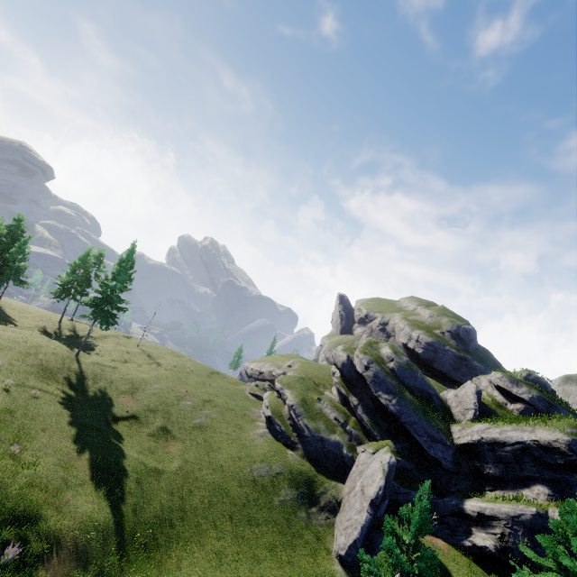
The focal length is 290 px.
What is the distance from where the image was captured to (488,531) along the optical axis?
2347 cm

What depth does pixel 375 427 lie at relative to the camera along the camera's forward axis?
33.9m

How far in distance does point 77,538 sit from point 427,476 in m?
31.0

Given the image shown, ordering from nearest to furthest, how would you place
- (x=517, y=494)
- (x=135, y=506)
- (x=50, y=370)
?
(x=135, y=506) < (x=517, y=494) < (x=50, y=370)

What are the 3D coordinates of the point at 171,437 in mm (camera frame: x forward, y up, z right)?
(29641, -15330, -11995)

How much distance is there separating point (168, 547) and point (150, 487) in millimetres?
4451

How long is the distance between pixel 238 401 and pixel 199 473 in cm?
1538

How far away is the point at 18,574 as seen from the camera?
1287 centimetres

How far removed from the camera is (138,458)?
80.4 ft

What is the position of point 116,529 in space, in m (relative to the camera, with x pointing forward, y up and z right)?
(17.86, -14.93, -10.63)

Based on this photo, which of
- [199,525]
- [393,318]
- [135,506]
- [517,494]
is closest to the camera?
[135,506]

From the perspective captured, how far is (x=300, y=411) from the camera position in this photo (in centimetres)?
3519

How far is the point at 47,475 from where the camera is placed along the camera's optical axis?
18.0 meters

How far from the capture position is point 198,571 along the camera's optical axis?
18984 millimetres

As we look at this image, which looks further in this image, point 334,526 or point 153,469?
point 334,526

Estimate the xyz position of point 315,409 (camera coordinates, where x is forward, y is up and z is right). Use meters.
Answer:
(35.91, -15.09, 3.31)

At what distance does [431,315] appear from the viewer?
6319 cm

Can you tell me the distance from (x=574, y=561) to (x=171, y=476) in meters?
27.6

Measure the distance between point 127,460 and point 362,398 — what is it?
1020 inches

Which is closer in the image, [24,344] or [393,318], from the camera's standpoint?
[24,344]

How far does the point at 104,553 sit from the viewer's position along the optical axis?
16297 millimetres

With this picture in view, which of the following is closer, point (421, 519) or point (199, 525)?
point (421, 519)

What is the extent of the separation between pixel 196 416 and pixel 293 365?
2275 cm
